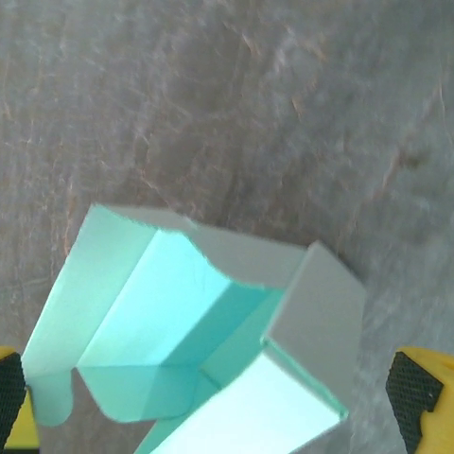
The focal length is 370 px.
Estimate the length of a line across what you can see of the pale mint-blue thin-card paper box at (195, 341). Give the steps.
True size ≈ 15.0 cm
Endpoints: (43, 309), (352, 374)
Apparent size = √((352 − 43)² + (374 − 309)²) = 316 px
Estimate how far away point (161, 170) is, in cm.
30.9
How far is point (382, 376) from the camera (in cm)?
22.1
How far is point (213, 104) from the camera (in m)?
0.268
